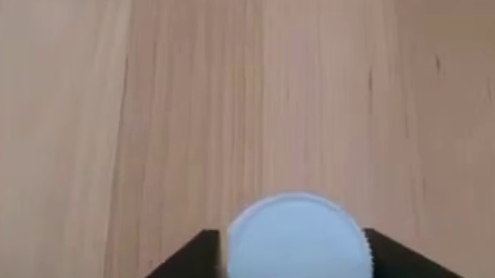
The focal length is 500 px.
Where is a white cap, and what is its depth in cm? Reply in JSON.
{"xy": [298, 244], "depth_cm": 8.8}
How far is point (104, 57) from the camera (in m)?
0.174
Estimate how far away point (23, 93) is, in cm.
16.9
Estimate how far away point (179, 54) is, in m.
0.174
